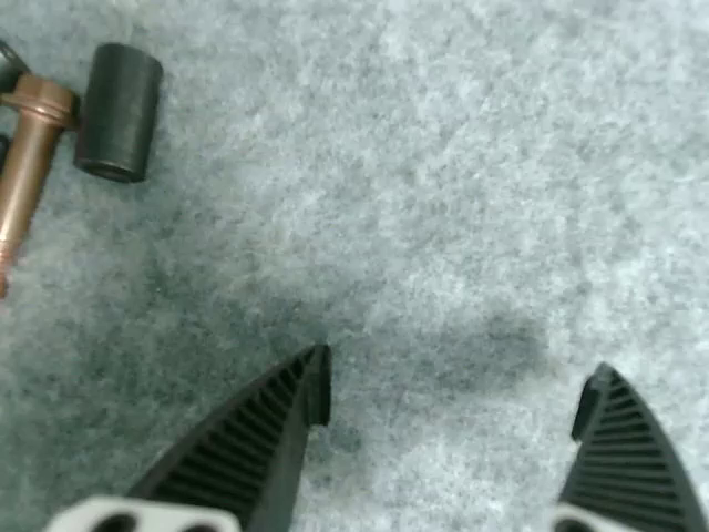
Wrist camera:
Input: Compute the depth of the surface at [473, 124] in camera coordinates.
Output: 13.7 cm
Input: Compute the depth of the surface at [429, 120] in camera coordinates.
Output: 13.8 cm
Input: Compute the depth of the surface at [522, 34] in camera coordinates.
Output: 14.0 cm
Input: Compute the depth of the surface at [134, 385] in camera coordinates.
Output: 13.2 cm
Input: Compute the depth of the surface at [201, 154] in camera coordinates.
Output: 13.9 cm
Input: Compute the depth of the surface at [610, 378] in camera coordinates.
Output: 10.5 cm
